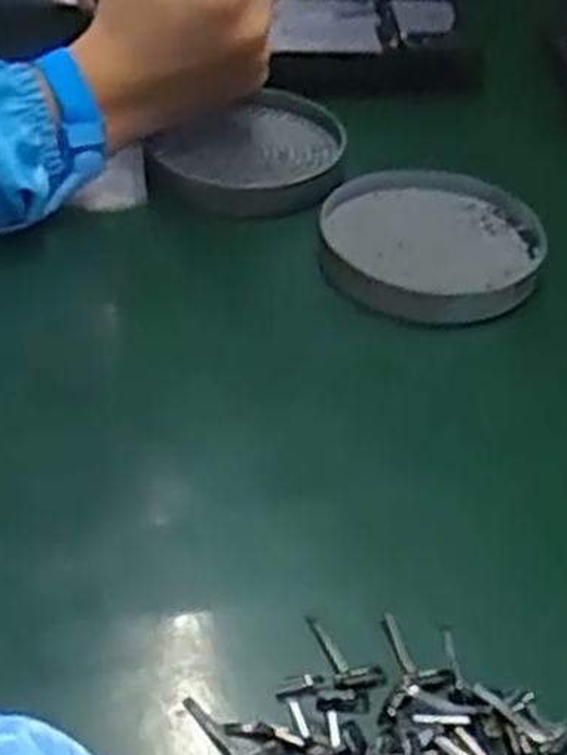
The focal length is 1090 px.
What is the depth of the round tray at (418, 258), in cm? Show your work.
Opposite edges: (318, 248), (547, 248)
Actual span ~ 12.0 cm
Span in pixels = 547 - 318 = 229 px
Distance = focal length * actual span / span in pixels = 1090 * 12.0 / 229 = 57.1 cm
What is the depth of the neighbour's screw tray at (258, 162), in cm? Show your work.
Opposite edges: (172, 194), (339, 121)
Actual span ~ 10.6 cm
Span in pixels = sqrt((339 - 172)**2 + (194 - 121)**2) = 182 px
Distance = focal length * actual span / span in pixels = 1090 * 10.6 / 182 = 63.5 cm
